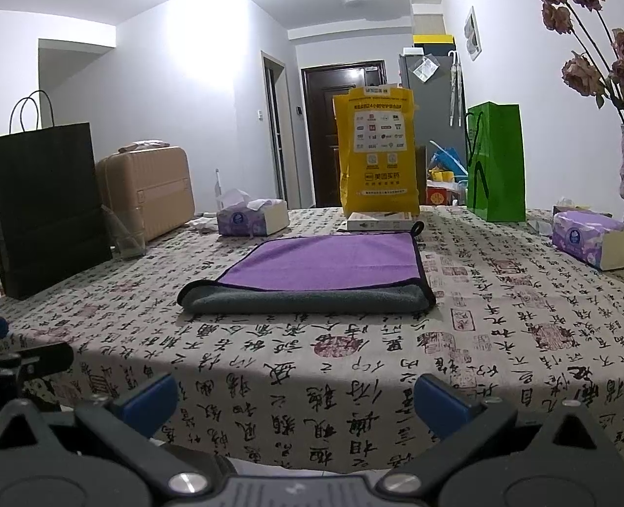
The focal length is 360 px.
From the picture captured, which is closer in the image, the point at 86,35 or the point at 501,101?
the point at 501,101

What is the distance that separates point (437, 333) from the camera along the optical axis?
31.6cm

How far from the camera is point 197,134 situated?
313.9 cm

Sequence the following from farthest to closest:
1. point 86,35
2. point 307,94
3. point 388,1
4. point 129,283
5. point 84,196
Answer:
point 307,94 > point 388,1 > point 86,35 > point 84,196 > point 129,283

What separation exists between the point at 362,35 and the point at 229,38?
2.33m

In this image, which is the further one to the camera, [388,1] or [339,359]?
[388,1]

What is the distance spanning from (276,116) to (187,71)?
1.46m

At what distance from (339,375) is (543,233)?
0.56 metres

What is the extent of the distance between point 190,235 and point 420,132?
2.83 m

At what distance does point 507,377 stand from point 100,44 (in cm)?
420.5

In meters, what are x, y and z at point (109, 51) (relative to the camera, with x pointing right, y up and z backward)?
(-2.140, 2.274, -3.084)

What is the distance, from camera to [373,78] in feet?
15.02

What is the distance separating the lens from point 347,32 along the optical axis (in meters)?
4.36

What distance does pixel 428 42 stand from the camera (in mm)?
2959

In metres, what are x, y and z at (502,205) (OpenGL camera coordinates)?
(0.426, 0.115, -0.734)

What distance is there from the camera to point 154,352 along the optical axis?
33.1cm

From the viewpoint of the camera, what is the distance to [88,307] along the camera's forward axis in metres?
0.47

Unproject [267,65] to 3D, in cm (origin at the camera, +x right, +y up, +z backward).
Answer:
(-49.5, 222.8, -388.2)

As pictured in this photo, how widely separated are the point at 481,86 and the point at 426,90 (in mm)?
844

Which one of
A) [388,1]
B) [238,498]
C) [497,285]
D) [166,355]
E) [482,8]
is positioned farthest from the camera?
[388,1]

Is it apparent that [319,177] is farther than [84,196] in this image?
Yes

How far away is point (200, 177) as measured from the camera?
10.646 ft

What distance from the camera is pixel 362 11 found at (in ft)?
12.53
